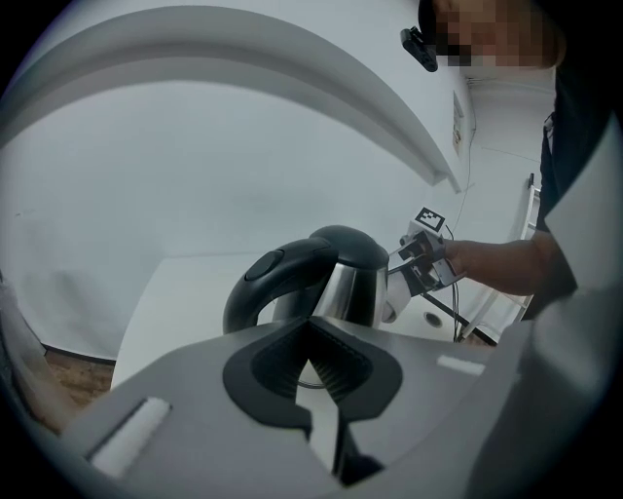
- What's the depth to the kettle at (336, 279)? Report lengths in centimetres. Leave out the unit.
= 13.2
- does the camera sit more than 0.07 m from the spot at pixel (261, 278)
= Yep.
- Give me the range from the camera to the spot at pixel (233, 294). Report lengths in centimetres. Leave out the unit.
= 11.3
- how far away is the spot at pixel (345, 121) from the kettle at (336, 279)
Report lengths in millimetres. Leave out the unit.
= 607
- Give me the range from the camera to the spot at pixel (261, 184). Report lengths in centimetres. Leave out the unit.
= 43.0
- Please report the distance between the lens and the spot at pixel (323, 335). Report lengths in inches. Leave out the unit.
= 3.4
